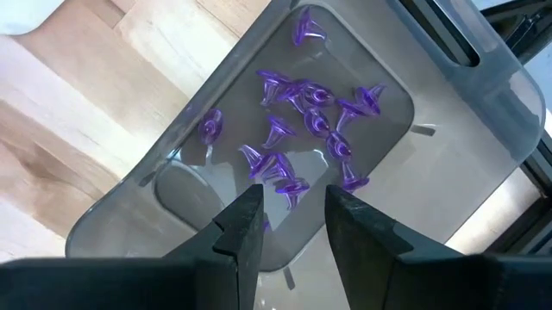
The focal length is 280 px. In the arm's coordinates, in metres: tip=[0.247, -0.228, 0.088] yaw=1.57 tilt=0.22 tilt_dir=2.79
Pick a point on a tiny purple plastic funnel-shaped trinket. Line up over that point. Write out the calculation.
Tiny purple plastic funnel-shaped trinket: pixel (307, 29)
Spot straight below the gripper: (279, 161)
Offset right in the image ≈ 0.018 m
Offset up in the image ≈ 0.089 m
Image right, in the arm's axes = (cos(yaw), sin(yaw)) = (cos(1.57), sin(1.57)) = (0.001, 1.000)
Image up, in the arm's axes = (-sin(yaw), cos(yaw)) = (-1.000, 0.001)
Move = offset right * image right + offset up * image up = 0.018 * (0.001, 1.000) + 0.089 * (-1.000, 0.001) = (-0.089, 0.018) m
Goal = tip + move = (0.247, -0.228) + (-0.089, 0.018) = (0.158, -0.210) m
Length of the move = sqrt((-0.089)^2 + 0.018^2) = 0.091 m
Lined up before the move (within 0.02 m)? 0.091 >= 0.02, so no
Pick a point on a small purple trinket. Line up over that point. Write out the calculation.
Small purple trinket: pixel (354, 182)
Spot straight below the gripper: (279, 161)
Offset right in the image ≈ 0.054 m
Offset up in the image ≈ -0.015 m
Image right, in the arm's axes = (cos(yaw), sin(yaw)) = (cos(1.57), sin(1.57)) = (0.001, 1.000)
Image up, in the arm's axes = (-sin(yaw), cos(yaw)) = (-1.000, 0.001)
Move = offset right * image right + offset up * image up = 0.054 * (0.001, 1.000) + (-0.015) * (-1.000, 0.001) = (0.015, 0.054) m
Goal = tip + move = (0.247, -0.228) + (0.015, 0.054) = (0.262, -0.174) m
Length of the move = sqrt(0.015^2 + 0.054^2) = 0.056 m
Lined up before the move (within 0.02 m)? 0.056 >= 0.02, so no
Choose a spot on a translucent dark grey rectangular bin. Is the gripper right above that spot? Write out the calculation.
Translucent dark grey rectangular bin: pixel (451, 138)
Spot straight below the gripper: (279, 161)
Offset right in the image ≈ 0.130 m
Offset up in the image ≈ 0.016 m
Image right, in the arm's axes = (cos(yaw), sin(yaw)) = (cos(1.57), sin(1.57)) = (0.001, 1.000)
Image up, in the arm's axes = (-sin(yaw), cos(yaw)) = (-1.000, 0.001)
Move = offset right * image right + offset up * image up = 0.130 * (0.001, 1.000) + 0.016 * (-1.000, 0.001) = (-0.016, 0.130) m
Goal = tip + move = (0.247, -0.228) + (-0.016, 0.130) = (0.231, -0.098) m
Length of the move = sqrt((-0.016)^2 + 0.130^2) = 0.131 m
Lined up (within 0.02 m)? 0.131 >= 0.02, so no
